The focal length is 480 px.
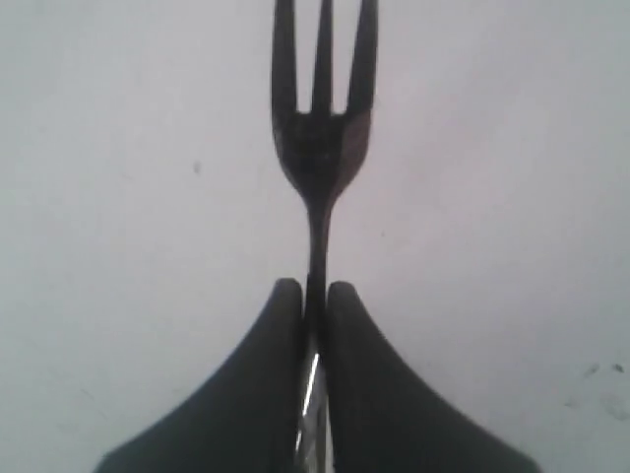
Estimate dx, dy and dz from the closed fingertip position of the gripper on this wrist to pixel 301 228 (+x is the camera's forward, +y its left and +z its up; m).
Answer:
(0.040, 0.004, 0.027)

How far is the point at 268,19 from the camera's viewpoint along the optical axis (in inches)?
6.23

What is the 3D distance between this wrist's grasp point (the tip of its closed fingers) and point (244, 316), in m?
0.05

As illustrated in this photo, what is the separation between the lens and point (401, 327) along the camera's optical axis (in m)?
0.16

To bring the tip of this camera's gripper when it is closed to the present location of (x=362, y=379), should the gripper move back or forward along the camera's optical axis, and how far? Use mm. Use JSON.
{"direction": "back", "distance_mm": 34}

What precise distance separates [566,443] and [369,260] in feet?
0.27

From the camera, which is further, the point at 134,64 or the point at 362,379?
the point at 134,64

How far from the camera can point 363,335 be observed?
10.2 centimetres

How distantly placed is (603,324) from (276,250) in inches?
4.15

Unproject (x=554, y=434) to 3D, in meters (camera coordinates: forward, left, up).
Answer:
(0.154, -0.076, -0.069)

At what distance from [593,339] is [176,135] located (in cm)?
14.8

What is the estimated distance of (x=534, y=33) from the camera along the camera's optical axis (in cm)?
15.0

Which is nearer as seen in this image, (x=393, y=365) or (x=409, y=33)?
(x=393, y=365)

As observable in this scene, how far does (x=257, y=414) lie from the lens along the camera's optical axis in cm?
7.5

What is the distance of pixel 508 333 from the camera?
0.509 ft

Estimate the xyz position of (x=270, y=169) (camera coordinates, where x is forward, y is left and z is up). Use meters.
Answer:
(0.160, 0.014, 0.014)

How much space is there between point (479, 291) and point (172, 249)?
10.2 centimetres

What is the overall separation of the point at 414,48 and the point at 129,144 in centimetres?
9.9

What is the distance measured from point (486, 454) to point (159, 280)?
12.6cm

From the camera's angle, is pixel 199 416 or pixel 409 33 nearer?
pixel 199 416

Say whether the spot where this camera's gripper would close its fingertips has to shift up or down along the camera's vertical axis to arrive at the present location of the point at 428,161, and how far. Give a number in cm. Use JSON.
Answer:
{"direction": "up", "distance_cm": 4.9}

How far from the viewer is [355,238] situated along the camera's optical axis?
0.16 m

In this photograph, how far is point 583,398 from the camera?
0.502 ft

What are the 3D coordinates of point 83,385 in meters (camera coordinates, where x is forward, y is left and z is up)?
(0.167, 0.079, -0.059)

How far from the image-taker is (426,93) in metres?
0.15
